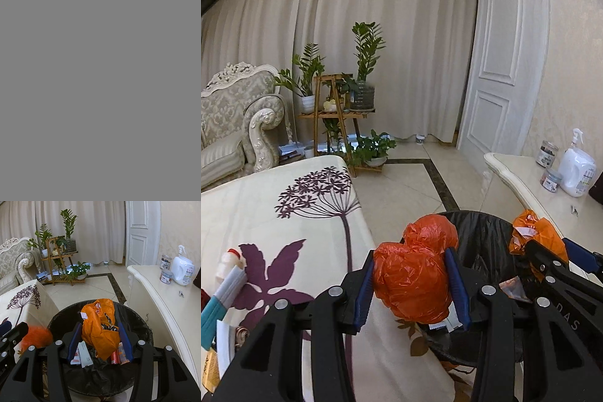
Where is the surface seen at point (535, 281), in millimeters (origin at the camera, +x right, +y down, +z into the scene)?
(226, 136, 244)

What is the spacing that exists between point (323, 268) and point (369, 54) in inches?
50.54

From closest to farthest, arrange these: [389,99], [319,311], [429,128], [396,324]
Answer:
[319,311] → [396,324] → [389,99] → [429,128]

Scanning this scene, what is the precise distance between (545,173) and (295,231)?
0.646 m

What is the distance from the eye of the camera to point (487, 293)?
6.8cm

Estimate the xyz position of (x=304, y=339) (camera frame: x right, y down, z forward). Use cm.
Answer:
(-6.9, 9.4, 9.2)

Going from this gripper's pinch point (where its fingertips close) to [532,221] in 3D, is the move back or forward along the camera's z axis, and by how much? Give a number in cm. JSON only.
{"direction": "forward", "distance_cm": 3.0}

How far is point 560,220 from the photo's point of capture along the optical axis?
14.04 inches

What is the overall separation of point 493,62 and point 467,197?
3.752ft

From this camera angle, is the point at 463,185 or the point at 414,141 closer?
the point at 463,185

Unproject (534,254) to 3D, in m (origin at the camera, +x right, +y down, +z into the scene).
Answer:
(0.108, 0.043, 0.122)

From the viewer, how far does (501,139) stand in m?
1.206

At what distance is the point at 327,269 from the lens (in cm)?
14.5

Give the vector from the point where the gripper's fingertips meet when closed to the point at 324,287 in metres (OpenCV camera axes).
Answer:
(-0.070, 0.028, 0.002)

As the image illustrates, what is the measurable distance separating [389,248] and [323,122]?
1.350 metres

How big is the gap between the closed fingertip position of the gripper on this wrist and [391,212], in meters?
0.968

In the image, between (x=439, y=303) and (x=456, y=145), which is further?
(x=456, y=145)

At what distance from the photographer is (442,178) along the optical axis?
1430 millimetres

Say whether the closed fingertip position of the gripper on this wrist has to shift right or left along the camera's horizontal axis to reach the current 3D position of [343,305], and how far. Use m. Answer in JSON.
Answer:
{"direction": "left", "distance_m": 0.032}

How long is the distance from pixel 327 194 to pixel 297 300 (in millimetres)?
140

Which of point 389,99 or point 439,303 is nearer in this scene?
point 439,303

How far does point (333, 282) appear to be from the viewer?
0.444 feet

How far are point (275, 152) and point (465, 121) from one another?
5.445 feet

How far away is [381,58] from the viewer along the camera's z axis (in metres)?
1.328

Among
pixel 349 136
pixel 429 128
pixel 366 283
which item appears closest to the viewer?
pixel 366 283

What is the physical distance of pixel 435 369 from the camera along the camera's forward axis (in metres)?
0.088

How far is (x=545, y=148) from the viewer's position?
0.578 metres
